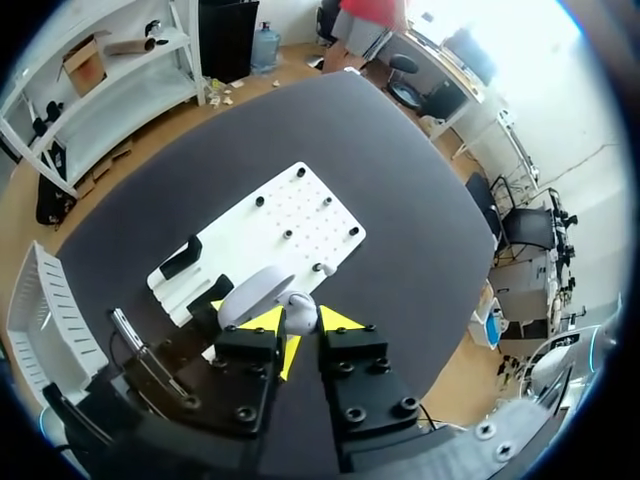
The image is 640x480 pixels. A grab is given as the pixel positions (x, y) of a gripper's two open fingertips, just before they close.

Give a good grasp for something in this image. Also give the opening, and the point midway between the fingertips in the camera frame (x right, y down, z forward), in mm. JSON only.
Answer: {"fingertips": [[315, 279], [328, 258]], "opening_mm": 35, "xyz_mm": [20, 49, 285]}

